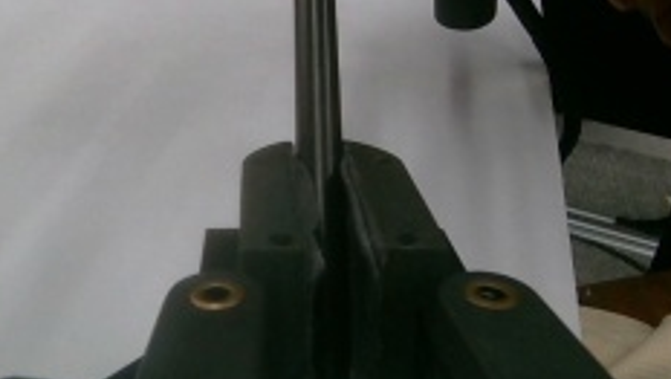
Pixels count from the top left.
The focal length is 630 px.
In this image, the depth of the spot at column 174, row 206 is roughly 0.234 meters.
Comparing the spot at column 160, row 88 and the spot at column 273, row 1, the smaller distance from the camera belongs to the spot at column 160, row 88.
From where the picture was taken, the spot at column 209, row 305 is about 0.069 meters away.
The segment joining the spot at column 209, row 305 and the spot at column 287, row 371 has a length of 0.016 meters.
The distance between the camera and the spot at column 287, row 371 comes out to 0.079 meters.
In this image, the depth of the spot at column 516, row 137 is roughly 0.319 meters.
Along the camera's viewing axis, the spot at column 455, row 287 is 0.075 meters out.
